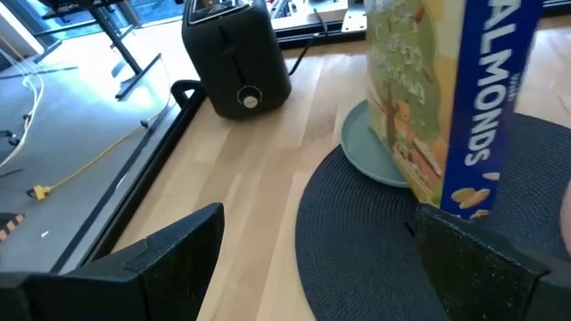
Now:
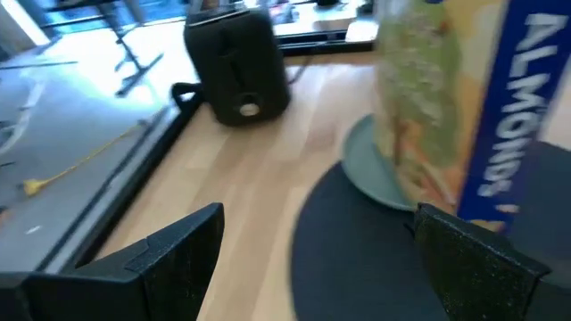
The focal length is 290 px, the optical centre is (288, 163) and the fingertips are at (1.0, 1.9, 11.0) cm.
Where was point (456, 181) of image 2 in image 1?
[442, 153]
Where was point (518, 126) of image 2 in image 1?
[493, 98]
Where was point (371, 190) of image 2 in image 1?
[370, 171]
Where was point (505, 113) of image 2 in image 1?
[481, 87]
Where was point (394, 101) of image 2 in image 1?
[385, 84]
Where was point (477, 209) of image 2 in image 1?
[463, 179]
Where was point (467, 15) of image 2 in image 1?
[438, 0]
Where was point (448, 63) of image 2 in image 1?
[427, 45]
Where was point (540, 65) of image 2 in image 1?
[504, 42]
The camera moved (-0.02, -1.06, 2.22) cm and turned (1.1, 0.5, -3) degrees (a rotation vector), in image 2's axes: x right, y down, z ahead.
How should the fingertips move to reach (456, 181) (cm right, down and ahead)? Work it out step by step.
In image 1: (442, 153)
Lens distortion: small
Corrected for the turn = (442, 153) rotated by (-1.1, -0.5, 3) degrees = (439, 167)
Parallax in x = 439 - 456 = -17 px
Pixels from centre = 439 - 288 = 151 px
Depth = (focal length × move right - pixels from centre × move ahead) / parallax = (290 × (-0.02) - 151 × 2.22) / (-17) = (-5.8 - 335.22) / (-17) = -341.02 / (-17) = 20.1 cm
Right of the camera ≈ 11.8 cm
Down from the camera ≈ 1.3 cm
Offset = (right, down, depth) - fingertips = (11.8, 1.3, 20.1) - (1.0, 1.9, 11.0) = (10.8, -0.6, 9.1) cm
Between the fingers? no
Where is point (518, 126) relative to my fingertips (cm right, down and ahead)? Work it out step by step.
In image 1: (493, 98)
Lens distortion: small
Corrected for the turn = (493, 98) rotated by (-1.1, -0.5, 3) degrees = (491, 115)
Parallax in x = 491 - 518 = -27 px
Pixels from centre = 491 - 288 = 203 px
Depth = (focal length × move right - pixels from centre × move ahead) / parallax = (290 × (-0.02) - 203 × 2.22) / (-27) = (-5.8 - 450.66) / (-27) = -456.46 / (-27) = 16.9 cm
Right of the camera ≈ 13.6 cm
Down from the camera ≈ -2.2 cm
Offset = (right, down, depth) - fingertips = (13.6, -2.2, 16.9) - (1.0, 1.9, 11.0) = (12.6, -4.1, 5.9) cm
Between the fingers? no
